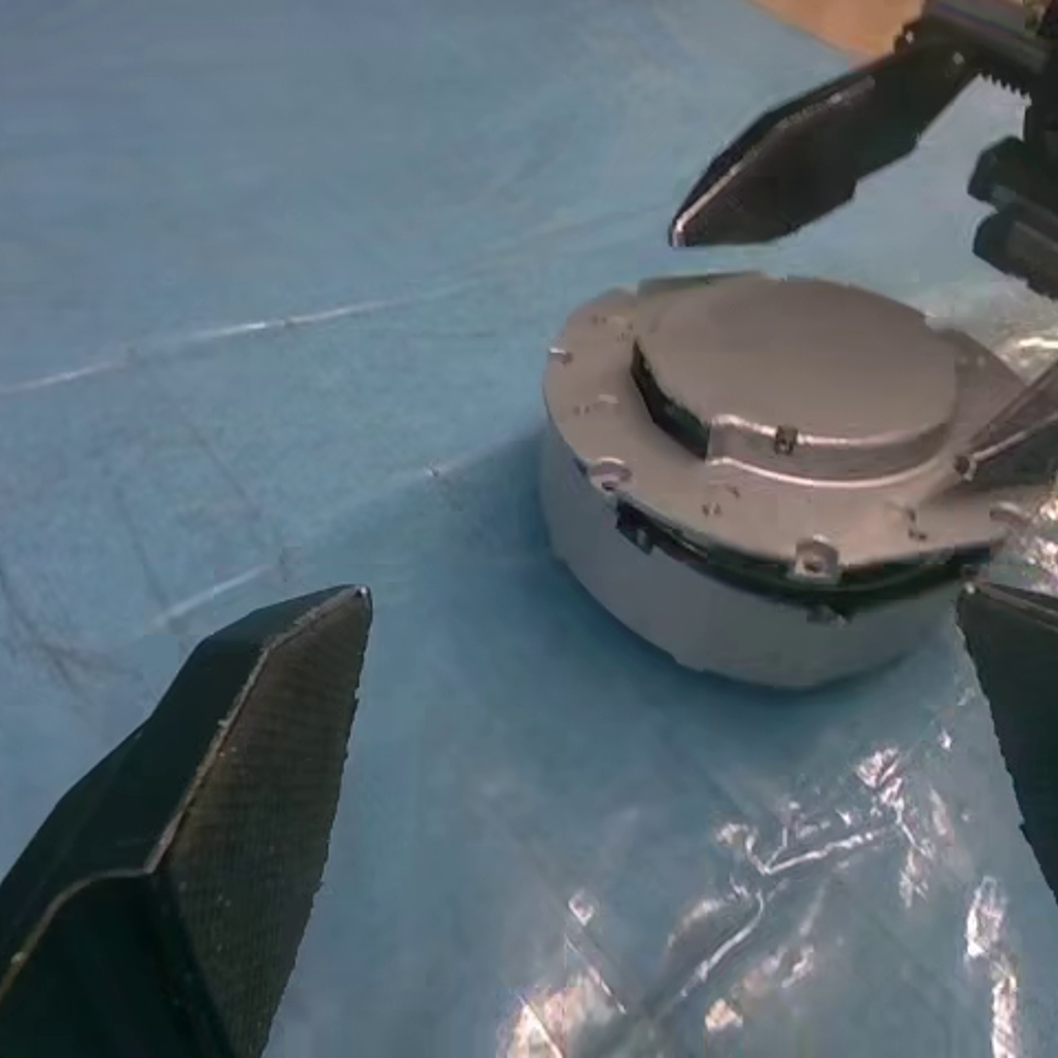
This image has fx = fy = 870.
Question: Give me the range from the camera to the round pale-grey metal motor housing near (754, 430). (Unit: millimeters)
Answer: I'd estimate 142 millimeters.

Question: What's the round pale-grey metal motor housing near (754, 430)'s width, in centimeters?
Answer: About 8.5 centimeters, judging by the image.

